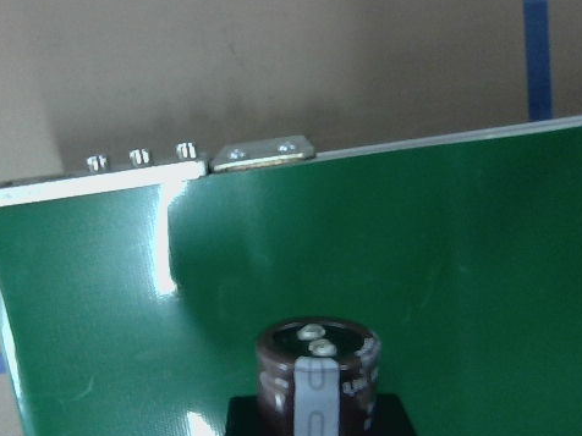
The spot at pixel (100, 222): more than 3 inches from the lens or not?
Yes.
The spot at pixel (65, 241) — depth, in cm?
About 17.7 centimeters.
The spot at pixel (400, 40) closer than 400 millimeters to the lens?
Yes.
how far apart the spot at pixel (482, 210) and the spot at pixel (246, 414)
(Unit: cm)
About 9.7 centimeters.
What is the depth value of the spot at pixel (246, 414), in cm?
About 14.4 centimeters.
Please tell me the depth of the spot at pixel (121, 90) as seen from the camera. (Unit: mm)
About 234 millimeters.
